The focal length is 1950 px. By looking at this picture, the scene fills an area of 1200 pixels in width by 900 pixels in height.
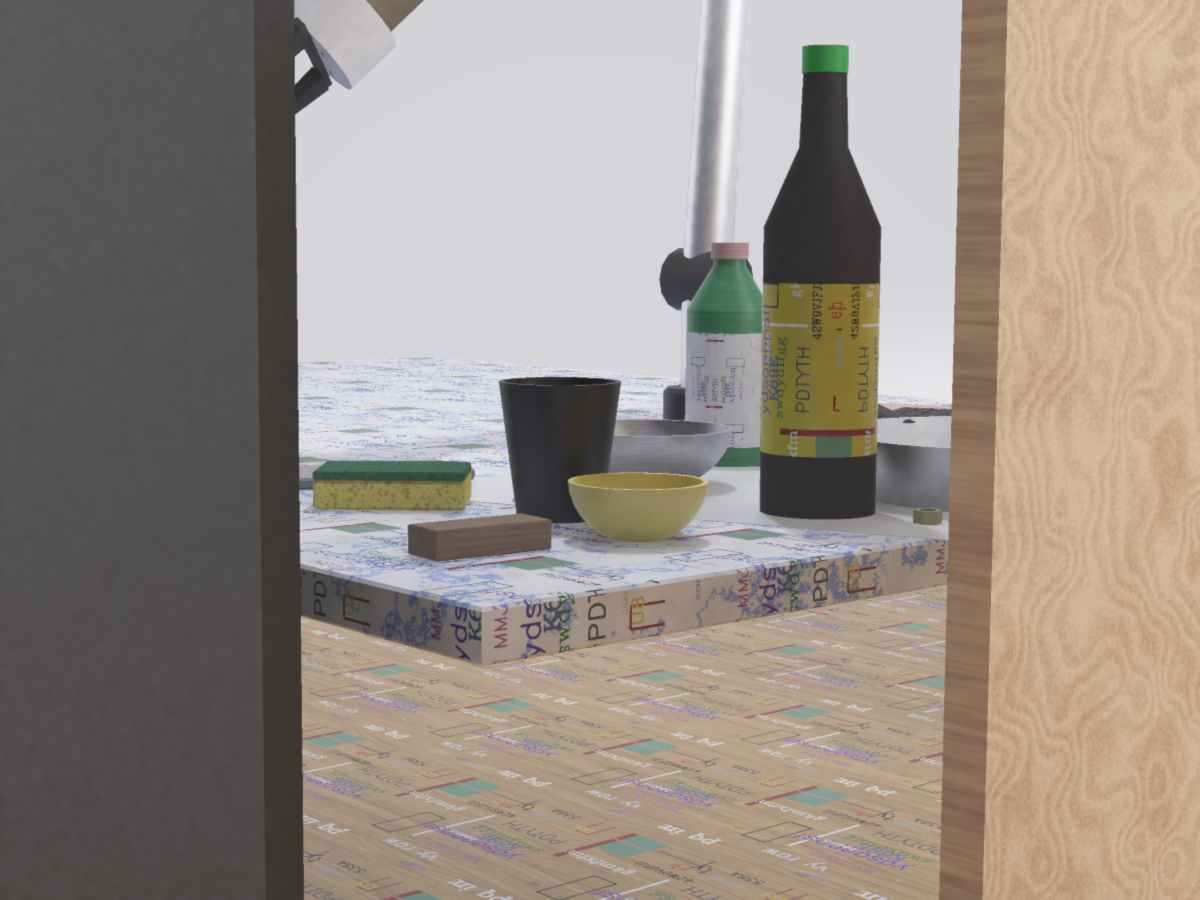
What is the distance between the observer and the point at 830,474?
124.0 centimetres

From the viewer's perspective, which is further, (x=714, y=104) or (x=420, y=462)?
(x=714, y=104)

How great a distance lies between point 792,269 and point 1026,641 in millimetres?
552

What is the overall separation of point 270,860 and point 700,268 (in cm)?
107.1

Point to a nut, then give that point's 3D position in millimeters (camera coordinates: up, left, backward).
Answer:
(927,516), at (-42, -206, -1222)

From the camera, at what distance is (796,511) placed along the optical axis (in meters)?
1.247

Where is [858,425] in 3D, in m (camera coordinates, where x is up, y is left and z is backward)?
(0.016, -0.165, -1.243)

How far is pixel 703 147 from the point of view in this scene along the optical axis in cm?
185.5

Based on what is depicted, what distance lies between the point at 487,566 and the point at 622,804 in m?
1.855

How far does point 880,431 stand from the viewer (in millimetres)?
1443

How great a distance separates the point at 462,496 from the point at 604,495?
0.559 feet

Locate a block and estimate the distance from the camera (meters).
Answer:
(479,537), 1.092 meters

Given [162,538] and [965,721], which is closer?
[965,721]

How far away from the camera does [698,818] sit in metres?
2.791

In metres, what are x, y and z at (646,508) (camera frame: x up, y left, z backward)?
(-0.034, -0.027, -1.127)

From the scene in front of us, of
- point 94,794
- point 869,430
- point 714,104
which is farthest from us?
point 714,104

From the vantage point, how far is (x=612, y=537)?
3.778 ft

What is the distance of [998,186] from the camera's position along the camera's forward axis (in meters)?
0.683

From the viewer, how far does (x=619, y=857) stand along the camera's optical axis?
261.3cm
